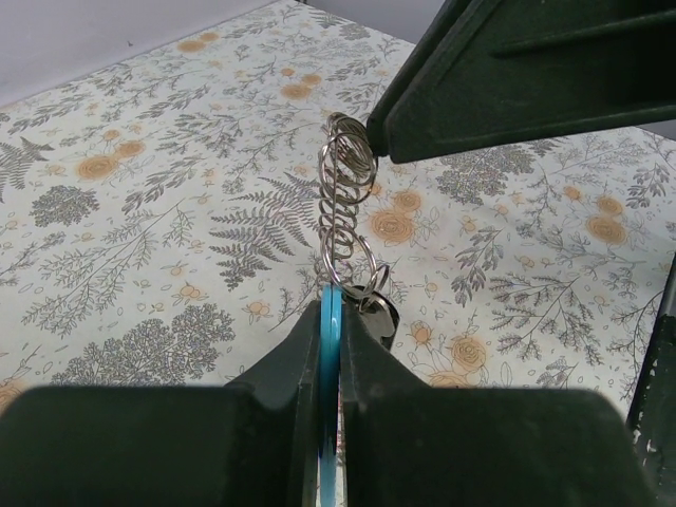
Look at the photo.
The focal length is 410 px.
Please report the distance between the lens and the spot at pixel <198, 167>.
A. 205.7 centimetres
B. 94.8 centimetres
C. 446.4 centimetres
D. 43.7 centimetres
D.
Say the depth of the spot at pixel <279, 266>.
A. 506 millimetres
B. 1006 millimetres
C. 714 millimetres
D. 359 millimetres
D.
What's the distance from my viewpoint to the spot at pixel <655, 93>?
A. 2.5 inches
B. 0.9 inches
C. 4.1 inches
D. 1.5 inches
C.
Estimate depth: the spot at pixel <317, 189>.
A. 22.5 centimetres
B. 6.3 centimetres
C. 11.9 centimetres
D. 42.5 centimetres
D.
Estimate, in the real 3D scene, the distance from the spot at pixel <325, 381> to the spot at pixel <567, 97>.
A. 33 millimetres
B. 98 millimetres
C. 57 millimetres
B.
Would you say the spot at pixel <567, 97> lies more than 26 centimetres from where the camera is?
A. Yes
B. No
B.
